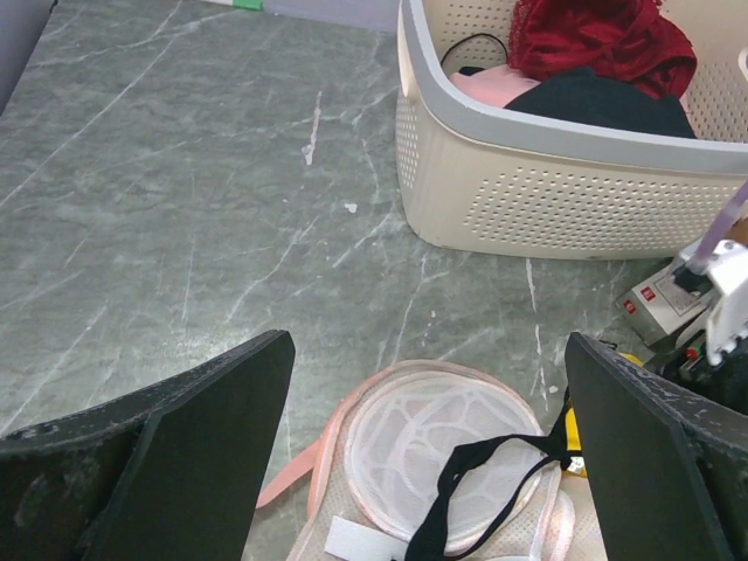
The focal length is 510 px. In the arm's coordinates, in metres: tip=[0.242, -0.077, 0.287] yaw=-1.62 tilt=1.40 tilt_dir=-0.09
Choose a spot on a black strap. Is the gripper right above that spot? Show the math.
Black strap: pixel (480, 484)
Spot straight below the gripper: (363, 472)
Gap right in the picture ≈ 0.082 m
Gap up in the picture ≈ -0.008 m
Picture right, in the arm's axes = (cos(yaw), sin(yaw)) = (cos(-1.62), sin(-1.62)) = (-0.049, -0.999)
Picture up, in the arm's axes = (-sin(yaw), cos(yaw)) = (0.999, -0.049)
Move = gap right · picture right + gap up · picture up = 0.082 · (-0.049, -0.999) + (-0.008) · (0.999, -0.049) = (-0.012, -0.082) m
New position = tip + move = (0.242, -0.077) + (-0.012, -0.082) = (0.230, -0.159) m
Distance to move = √((-0.012)² + (-0.082)²) = 0.083 m
Lined up (within 0.02 m)? 0.083 ≥ 0.02, so no
